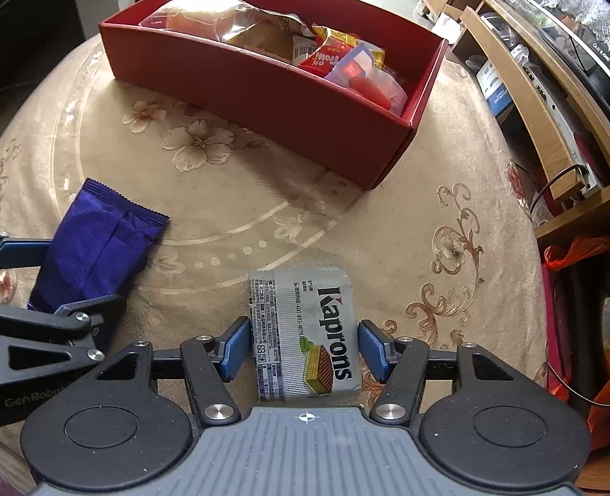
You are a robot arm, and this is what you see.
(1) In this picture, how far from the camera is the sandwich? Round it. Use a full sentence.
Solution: I can't spot any sandwich.
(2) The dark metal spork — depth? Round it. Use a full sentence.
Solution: I can't find the dark metal spork in this picture.
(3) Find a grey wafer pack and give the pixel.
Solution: x=307, y=335
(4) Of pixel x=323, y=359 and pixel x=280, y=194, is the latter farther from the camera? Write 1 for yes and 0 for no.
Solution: 1
